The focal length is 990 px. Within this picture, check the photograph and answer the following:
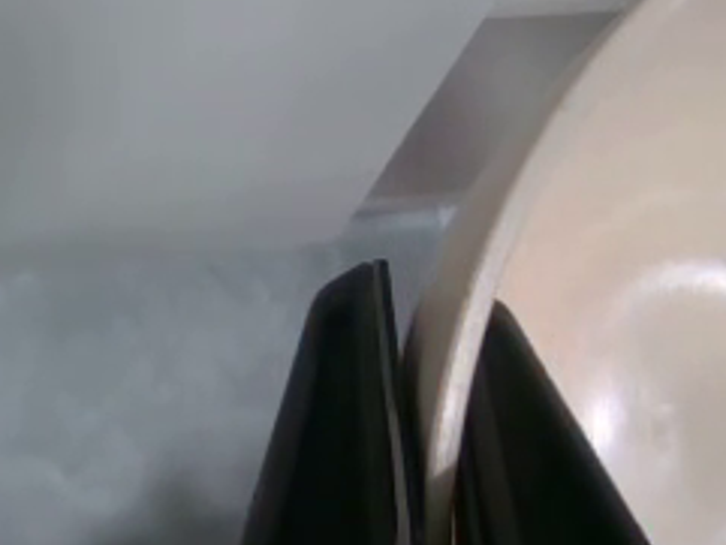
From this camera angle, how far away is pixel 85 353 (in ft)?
2.65

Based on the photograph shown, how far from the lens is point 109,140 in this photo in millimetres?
529

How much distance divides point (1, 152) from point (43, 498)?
368mm

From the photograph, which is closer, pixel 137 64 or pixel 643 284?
pixel 643 284

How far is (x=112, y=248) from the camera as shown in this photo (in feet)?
2.37

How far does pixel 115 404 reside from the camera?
805 millimetres

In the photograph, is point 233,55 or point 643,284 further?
point 233,55

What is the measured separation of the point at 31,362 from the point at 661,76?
0.74 metres

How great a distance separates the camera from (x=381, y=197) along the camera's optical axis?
790 mm

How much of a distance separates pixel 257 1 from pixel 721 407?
0.30 meters

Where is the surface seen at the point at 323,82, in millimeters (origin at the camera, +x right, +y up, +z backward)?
(-20, 97, -515)

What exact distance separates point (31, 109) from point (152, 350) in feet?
1.25

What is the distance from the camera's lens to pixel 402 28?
472 millimetres

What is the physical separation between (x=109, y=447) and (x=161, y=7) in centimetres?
48.3

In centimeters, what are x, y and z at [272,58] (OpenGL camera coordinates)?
(-4.3, 10.1, -47.3)

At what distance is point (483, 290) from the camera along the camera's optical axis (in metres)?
0.09

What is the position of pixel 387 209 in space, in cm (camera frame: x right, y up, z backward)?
(2.0, 5.0, -80.7)

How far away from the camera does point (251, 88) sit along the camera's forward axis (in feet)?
1.65

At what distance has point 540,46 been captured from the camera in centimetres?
84.8

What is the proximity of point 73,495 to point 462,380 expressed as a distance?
29.57 inches
